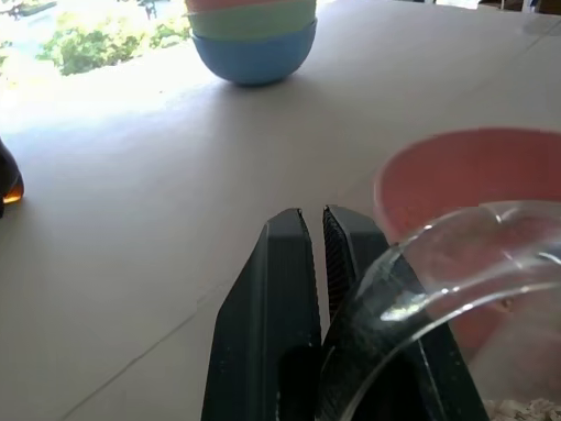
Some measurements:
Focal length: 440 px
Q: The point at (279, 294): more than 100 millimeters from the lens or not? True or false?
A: False
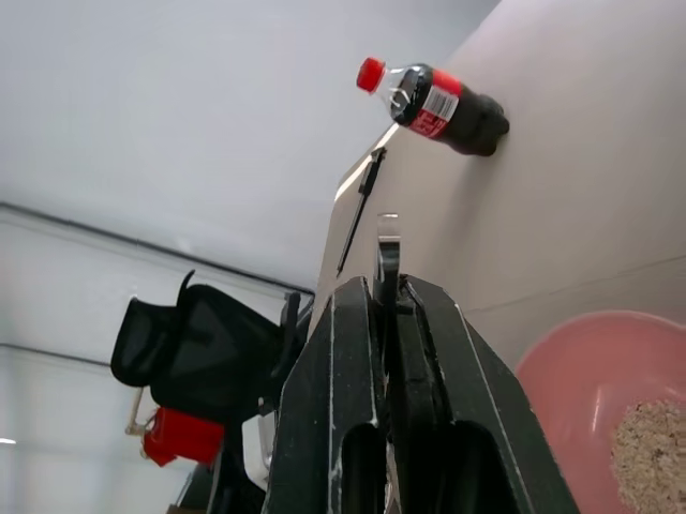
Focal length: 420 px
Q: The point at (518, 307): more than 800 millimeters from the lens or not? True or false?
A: False
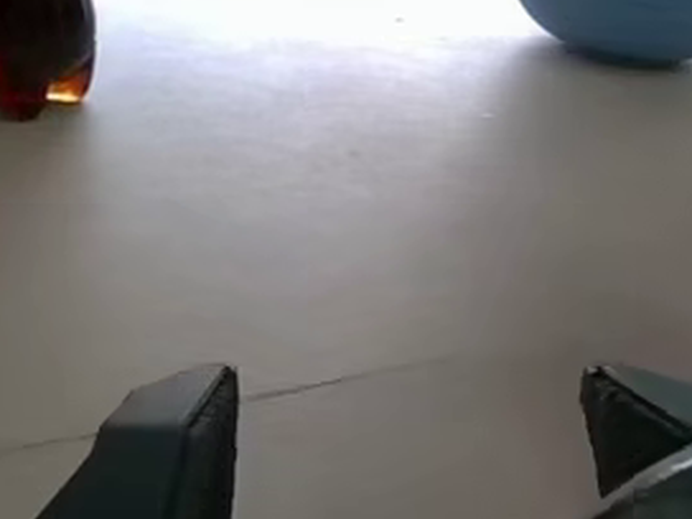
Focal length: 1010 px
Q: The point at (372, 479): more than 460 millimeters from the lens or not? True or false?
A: False
